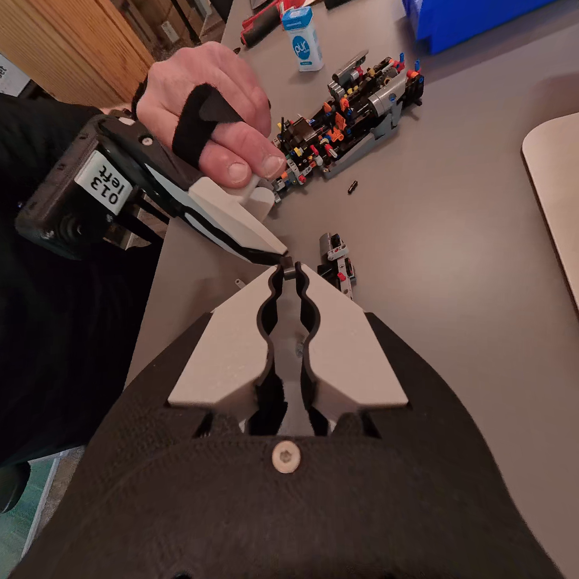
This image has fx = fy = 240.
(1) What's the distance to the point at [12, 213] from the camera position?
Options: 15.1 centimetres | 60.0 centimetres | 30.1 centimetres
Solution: 30.1 centimetres
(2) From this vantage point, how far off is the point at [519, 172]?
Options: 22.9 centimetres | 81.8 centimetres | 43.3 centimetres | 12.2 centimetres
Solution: 22.9 centimetres
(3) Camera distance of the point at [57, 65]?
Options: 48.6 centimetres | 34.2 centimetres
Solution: 48.6 centimetres
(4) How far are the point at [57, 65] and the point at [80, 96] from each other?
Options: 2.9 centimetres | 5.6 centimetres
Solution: 5.6 centimetres
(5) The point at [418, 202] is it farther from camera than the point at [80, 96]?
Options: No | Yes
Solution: No
